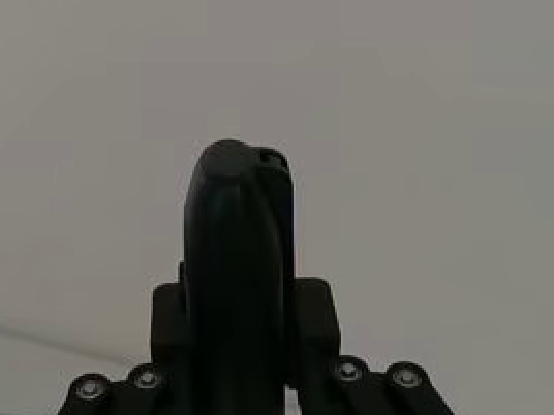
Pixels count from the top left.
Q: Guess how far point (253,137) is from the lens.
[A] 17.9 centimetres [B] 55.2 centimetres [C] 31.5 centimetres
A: B
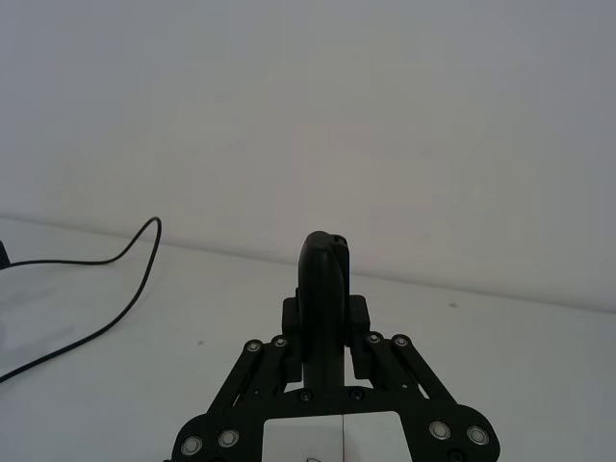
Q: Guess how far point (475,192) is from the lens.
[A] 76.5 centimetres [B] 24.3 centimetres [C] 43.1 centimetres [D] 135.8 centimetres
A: C
